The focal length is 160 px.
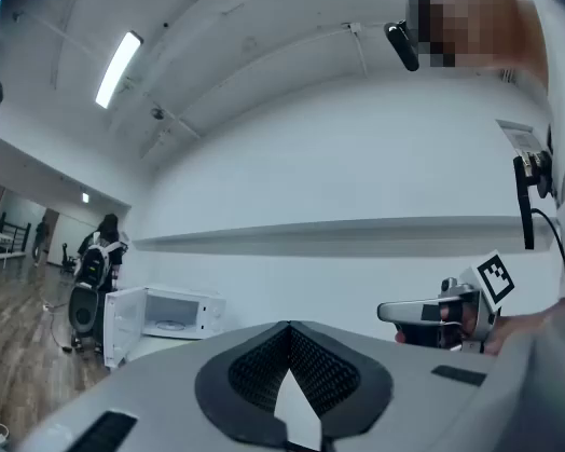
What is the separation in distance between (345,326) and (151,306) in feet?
3.850

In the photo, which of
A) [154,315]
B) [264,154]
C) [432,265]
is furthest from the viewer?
[264,154]

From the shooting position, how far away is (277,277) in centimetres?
99.4

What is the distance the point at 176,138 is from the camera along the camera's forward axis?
7.771ft

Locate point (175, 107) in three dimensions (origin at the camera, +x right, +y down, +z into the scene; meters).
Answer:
(-1.548, -1.753, 1.867)

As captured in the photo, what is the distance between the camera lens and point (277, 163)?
1174 mm

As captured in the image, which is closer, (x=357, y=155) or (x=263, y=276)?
(x=357, y=155)

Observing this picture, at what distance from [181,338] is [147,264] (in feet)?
7.129

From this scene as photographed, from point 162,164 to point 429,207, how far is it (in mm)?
4252

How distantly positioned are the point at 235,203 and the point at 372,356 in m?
1.258

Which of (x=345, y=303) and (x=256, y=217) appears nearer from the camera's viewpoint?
(x=345, y=303)

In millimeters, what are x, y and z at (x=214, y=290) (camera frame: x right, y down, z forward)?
(-572, 528, 1225)

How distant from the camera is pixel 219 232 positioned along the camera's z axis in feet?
4.135

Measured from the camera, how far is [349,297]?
0.746m

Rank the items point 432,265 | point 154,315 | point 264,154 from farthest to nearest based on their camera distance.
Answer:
point 264,154 → point 154,315 → point 432,265

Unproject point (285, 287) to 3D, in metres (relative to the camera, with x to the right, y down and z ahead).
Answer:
(0.015, 0.375, 0.944)

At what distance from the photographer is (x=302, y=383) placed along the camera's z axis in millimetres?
75

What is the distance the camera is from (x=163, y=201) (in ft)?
7.033

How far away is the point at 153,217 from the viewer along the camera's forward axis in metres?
2.155

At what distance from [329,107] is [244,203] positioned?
104.8 centimetres

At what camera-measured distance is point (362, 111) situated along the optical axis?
0.987 metres

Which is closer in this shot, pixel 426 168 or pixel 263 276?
pixel 426 168

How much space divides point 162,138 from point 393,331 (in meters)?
3.796
